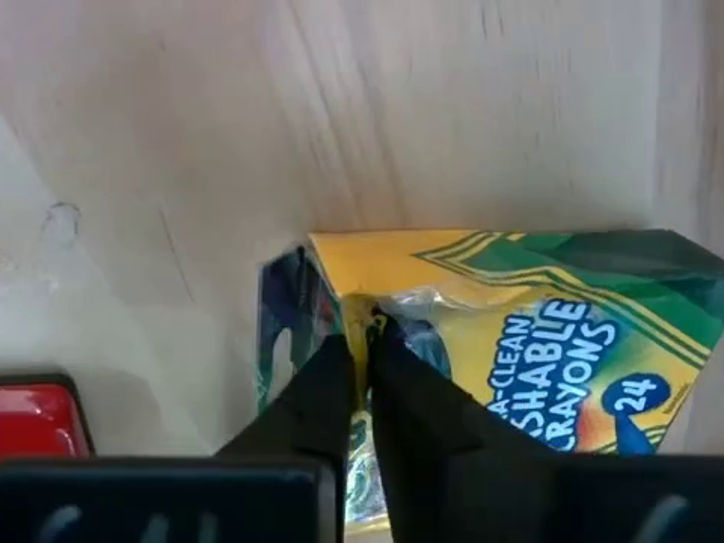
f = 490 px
Operator: How far from the camera would you say the table at x=469, y=122 is? In inches, please.
Robot: I'd estimate 4.5 inches.
Operator: what is distance of the point at x=165, y=92 to the camera
In inches, please.
Robot: Somewhere near 3.7 inches.
Operator: closer to camera: the point at x=625, y=138 or the point at x=379, y=453?
Robot: The point at x=379, y=453 is closer to the camera.
Operator: Verify: the point at x=617, y=147 has smaller depth from the camera than the point at x=36, y=246.
Robot: nope
Operator: What's the distance from my viewpoint to the point at x=610, y=39? In inches, please.
Robot: Roughly 4.5 inches from the viewpoint.
Operator: Has the point at x=106, y=503 got more than 2 inches of space between it and the camera?
Robot: nope
